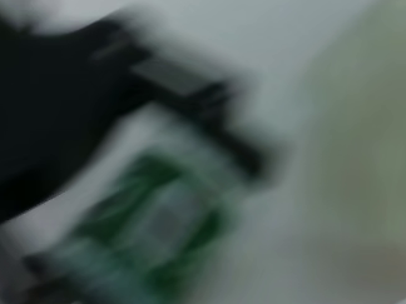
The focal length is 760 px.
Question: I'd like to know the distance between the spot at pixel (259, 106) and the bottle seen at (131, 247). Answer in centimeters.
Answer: 14.3

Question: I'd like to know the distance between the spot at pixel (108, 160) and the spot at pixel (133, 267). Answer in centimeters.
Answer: 11.1

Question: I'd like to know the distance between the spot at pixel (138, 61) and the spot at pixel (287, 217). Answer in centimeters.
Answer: 14.9

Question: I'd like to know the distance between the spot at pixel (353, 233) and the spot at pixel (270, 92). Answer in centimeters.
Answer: 10.2

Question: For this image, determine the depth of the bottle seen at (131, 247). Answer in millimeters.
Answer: 317

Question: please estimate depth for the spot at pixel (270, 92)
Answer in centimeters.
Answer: 43.4

